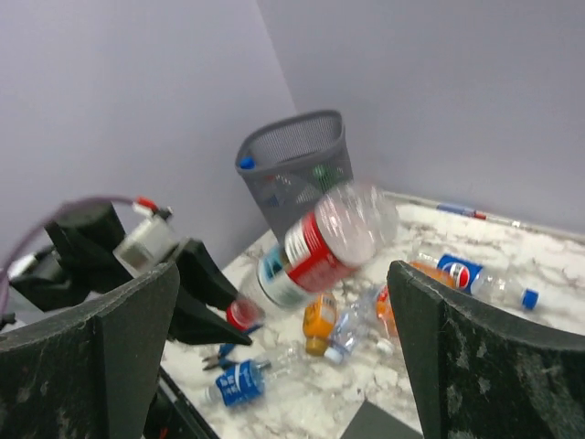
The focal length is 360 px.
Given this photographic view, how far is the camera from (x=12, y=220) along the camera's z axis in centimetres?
68.6

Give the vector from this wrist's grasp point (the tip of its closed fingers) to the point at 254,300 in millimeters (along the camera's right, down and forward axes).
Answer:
(-33, 56, 197)

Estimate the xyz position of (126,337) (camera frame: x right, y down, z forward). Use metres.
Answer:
(-0.050, 0.034, 0.104)

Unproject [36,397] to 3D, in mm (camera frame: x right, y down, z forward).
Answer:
(-51, 34, 69)

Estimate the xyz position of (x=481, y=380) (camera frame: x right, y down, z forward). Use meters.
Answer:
(0.038, 0.032, 0.072)

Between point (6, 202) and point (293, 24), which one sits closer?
point (6, 202)

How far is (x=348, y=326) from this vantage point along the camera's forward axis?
0.678 meters

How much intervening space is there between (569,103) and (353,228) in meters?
0.567

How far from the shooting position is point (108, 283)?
0.399 metres

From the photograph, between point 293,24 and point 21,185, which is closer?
point 21,185

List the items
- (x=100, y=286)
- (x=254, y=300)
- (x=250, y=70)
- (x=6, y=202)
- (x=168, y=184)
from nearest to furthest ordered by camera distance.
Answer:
(x=254, y=300), (x=100, y=286), (x=6, y=202), (x=168, y=184), (x=250, y=70)

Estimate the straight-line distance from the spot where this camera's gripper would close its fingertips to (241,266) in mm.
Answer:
848

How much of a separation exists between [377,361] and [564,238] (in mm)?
462

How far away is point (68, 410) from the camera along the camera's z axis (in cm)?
7.8

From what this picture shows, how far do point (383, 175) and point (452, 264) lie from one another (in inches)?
15.95

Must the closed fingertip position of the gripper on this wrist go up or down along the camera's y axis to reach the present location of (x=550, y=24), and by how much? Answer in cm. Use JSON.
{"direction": "up", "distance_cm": 32.8}

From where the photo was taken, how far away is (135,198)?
0.835 meters

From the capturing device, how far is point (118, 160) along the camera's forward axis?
0.790 metres

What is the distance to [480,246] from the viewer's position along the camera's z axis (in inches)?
30.42

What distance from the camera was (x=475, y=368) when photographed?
0.074 m

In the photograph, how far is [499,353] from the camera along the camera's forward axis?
0.214 feet

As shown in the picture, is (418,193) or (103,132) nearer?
(103,132)

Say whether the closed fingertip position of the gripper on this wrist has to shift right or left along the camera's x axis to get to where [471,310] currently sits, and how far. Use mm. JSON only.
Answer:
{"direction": "right", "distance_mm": 50}

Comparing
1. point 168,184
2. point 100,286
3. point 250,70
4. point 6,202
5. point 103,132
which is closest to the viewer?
point 100,286

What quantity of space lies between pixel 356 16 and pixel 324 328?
2.153 ft

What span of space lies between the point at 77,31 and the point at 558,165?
0.956 metres

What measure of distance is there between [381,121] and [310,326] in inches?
21.18
